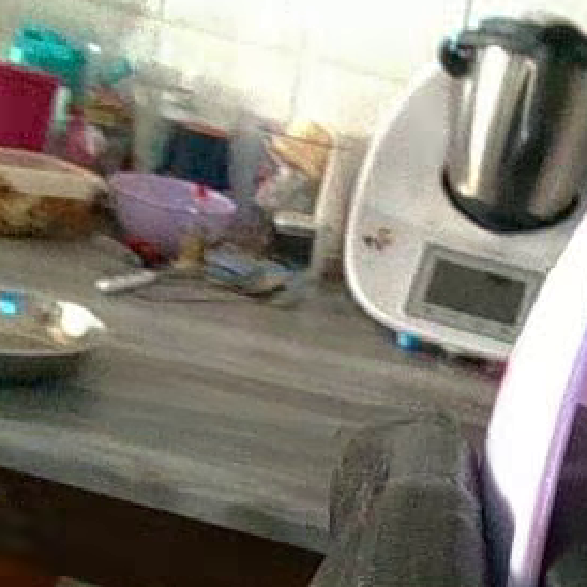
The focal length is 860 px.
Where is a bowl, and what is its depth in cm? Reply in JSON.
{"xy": [163, 213], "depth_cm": 92.7}
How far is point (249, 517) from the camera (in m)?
0.461
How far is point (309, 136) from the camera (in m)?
1.038
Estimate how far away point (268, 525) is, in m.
0.462
